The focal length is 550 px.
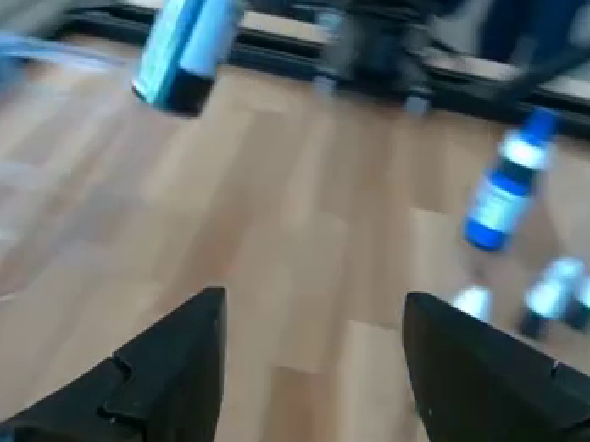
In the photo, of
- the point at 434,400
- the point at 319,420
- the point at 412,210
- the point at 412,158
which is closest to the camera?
the point at 434,400

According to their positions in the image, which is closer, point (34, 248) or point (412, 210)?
point (34, 248)

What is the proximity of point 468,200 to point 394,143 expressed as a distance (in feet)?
0.339

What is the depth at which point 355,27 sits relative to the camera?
63.7 cm

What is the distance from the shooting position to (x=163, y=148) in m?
0.498

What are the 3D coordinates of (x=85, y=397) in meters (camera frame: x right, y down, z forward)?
(-0.024, 0.020, 0.062)

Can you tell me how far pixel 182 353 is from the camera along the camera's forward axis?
0.075 metres

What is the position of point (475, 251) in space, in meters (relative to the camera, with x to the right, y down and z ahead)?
(0.147, 0.025, 0.455)

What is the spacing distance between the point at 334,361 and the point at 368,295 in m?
0.067

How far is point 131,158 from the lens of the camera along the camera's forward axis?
476mm

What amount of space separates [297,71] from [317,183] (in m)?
0.212

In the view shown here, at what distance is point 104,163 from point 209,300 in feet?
1.318

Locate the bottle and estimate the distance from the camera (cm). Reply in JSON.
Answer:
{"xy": [190, 24], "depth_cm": 24.6}

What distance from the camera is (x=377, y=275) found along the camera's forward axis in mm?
414

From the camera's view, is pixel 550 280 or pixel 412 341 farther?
pixel 550 280

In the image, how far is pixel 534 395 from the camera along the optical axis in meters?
0.067

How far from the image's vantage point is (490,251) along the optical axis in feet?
1.503

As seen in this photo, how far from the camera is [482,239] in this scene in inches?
17.76
